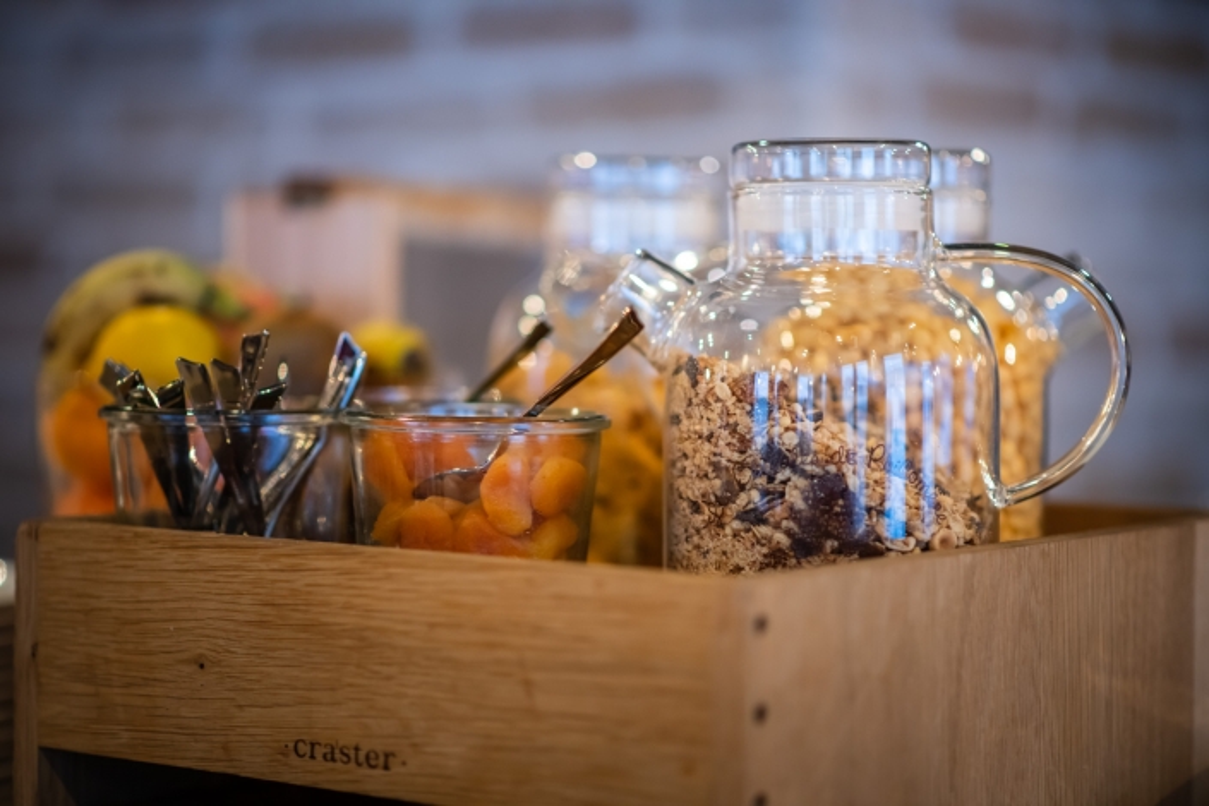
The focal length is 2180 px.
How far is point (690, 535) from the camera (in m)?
0.89
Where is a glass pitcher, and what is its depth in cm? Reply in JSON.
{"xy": [839, 367], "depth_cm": 87.7}
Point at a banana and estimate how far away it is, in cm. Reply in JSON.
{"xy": [117, 299], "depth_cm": 132.7}
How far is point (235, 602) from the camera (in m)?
0.88
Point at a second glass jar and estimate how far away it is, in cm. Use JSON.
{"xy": [571, 300], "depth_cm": 109.8}
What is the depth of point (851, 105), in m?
1.77
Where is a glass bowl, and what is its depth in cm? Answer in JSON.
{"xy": [491, 499], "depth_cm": 87.2}
